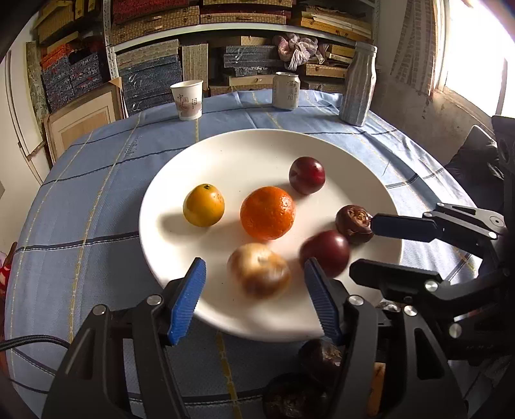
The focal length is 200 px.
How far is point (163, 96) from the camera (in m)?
1.000
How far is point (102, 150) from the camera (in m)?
0.318
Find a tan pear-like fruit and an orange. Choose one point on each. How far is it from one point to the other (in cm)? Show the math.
Tan pear-like fruit: at (258, 270), depth ≈ 11.9 cm
Orange: at (267, 212), depth ≈ 15.1 cm
Difference in the image plane ≈ 3.6 cm
Depth difference = 15.1 − 11.9 = 3.2 cm
Straight-line distance = √(difference in the image plane² + depth difference²) = √(3.6² + 3.2²) = 4.8 cm
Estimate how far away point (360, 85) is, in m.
0.329
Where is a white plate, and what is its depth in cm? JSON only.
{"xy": [379, 180], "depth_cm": 19.8}
